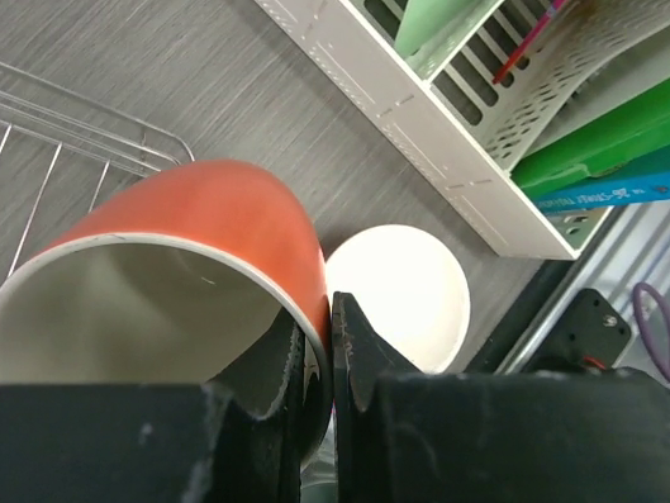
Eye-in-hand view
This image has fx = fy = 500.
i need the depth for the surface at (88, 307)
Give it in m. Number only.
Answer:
0.153
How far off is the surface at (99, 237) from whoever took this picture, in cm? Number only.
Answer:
10.6
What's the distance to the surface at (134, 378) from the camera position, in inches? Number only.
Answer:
6.4
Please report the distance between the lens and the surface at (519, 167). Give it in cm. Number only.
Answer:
35.2
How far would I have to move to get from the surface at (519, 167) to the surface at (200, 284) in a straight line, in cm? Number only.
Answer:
25.2
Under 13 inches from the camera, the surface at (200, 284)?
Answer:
Yes
